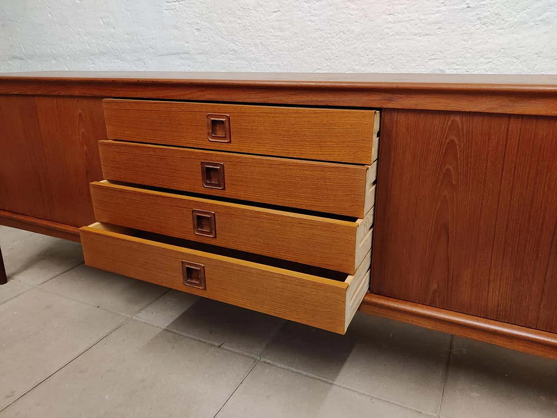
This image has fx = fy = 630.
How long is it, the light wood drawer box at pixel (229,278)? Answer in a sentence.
From one end to the other, the light wood drawer box at pixel (229,278) is roughly 0.480 metres.
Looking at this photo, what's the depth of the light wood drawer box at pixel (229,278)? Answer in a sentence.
The z-distance from the camera to the light wood drawer box at pixel (229,278) is 1.080 metres.
